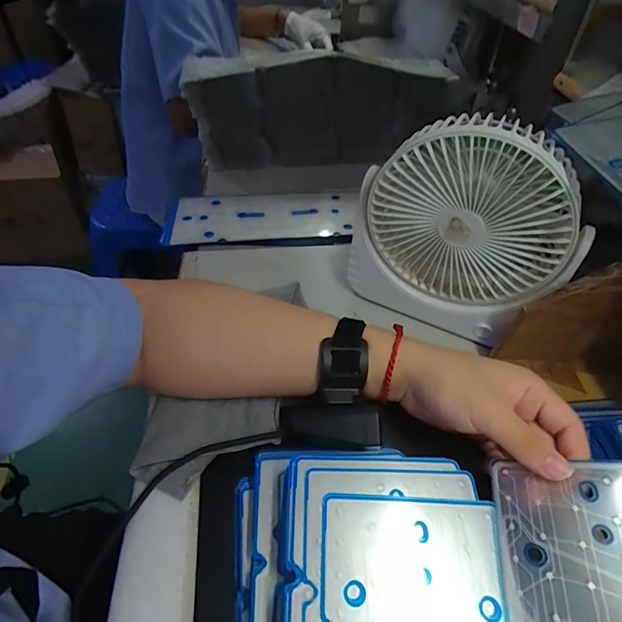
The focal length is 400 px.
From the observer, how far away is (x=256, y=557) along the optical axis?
0.262 meters

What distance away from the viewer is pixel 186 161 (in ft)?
2.774

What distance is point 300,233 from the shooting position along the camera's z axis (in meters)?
0.534

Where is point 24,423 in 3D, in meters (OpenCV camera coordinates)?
(-0.172, 0.067, 0.242)

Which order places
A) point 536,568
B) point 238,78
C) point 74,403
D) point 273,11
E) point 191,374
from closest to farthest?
point 536,568, point 74,403, point 191,374, point 238,78, point 273,11

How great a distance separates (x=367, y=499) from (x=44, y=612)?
36.7 cm

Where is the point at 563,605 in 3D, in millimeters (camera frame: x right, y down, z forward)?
(132, 155, 212)

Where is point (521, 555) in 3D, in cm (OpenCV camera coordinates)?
(12.0, 14.0, 23.1)

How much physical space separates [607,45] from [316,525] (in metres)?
0.536

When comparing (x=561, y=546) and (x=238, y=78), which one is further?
(x=238, y=78)

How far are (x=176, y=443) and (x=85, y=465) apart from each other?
37.1cm

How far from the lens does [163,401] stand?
354 millimetres

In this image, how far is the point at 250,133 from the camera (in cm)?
62.6

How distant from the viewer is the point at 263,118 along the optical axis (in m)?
0.615

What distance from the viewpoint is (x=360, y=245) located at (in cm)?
41.0

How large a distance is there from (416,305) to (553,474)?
0.701 ft

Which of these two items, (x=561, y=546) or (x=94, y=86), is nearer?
(x=561, y=546)

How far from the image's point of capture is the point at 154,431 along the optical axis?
1.106ft

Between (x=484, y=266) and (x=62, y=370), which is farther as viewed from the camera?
(x=484, y=266)

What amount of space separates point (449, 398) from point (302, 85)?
1.707 feet

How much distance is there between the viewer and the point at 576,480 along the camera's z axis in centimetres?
24.6

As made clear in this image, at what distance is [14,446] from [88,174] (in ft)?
4.551

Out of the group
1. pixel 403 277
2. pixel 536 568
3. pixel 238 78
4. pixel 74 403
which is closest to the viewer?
pixel 536 568
